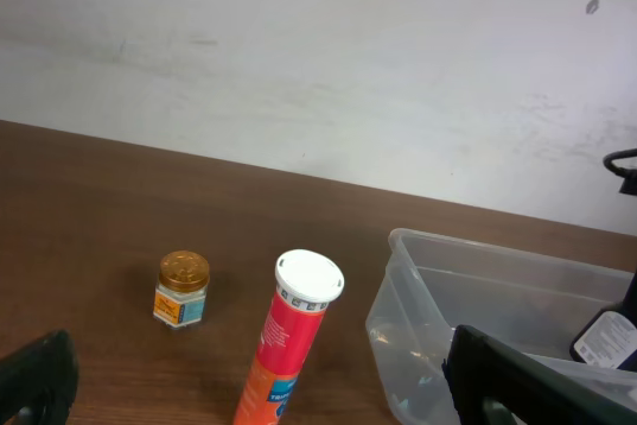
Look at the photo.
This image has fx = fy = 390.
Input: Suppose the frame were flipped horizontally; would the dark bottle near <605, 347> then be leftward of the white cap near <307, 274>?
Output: yes
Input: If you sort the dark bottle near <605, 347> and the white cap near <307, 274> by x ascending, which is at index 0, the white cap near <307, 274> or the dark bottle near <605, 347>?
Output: the white cap
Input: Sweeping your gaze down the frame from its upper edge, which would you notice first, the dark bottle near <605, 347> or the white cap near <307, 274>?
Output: the white cap
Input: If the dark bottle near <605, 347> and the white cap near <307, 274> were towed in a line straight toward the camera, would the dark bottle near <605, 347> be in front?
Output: no
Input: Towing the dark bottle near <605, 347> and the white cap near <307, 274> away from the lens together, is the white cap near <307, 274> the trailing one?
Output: yes
